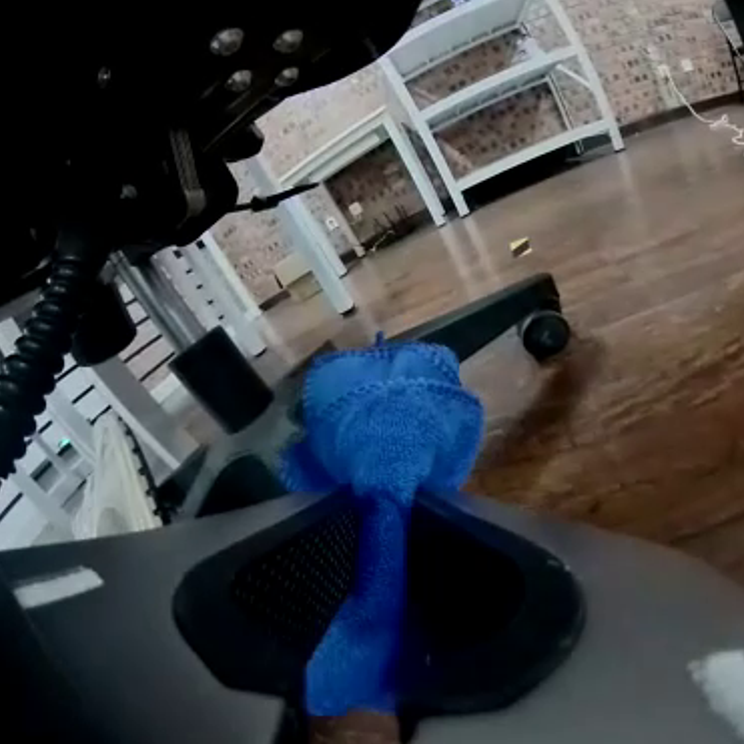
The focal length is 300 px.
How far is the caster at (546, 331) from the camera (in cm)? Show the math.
Actual span ≈ 5.9 cm
Edge pixels: (527, 351), (563, 315)
Apparent span = √((563 - 527)² + (351 - 315)²) = 51 px
Distance from the camera = focal length · actual span / apparent span = 300 · 5.9 / 51 = 34.7 cm
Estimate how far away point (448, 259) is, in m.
0.986
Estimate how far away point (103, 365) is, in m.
0.365
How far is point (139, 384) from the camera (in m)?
0.408
